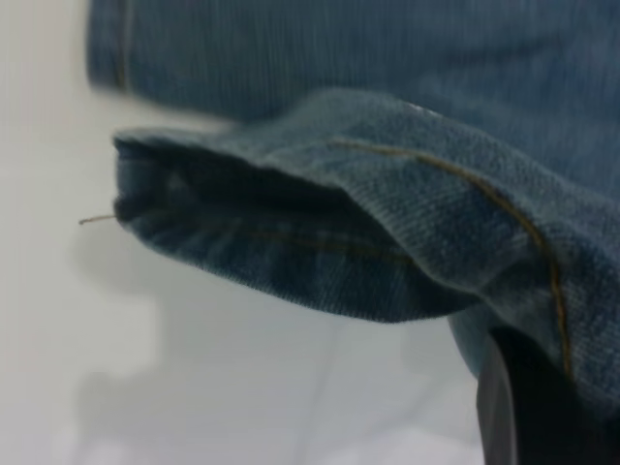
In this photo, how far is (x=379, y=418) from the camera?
0.893 ft

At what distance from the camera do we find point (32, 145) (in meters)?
0.24

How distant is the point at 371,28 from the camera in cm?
26.4

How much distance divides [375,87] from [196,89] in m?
0.08

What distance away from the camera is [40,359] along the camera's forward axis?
241 millimetres

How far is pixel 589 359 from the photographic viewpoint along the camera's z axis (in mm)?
112

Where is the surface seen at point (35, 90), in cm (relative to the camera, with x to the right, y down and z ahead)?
(-11.5, -6.1, 24.5)

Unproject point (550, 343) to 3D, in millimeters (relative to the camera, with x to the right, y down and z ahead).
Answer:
(45, 20, 116)

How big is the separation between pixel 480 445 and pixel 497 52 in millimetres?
183

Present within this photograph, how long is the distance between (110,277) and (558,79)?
218 mm

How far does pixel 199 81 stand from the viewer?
0.25 metres

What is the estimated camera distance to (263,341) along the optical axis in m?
0.26

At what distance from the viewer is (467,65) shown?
0.27 meters

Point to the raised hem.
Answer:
[339,222]

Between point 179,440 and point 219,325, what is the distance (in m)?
0.05
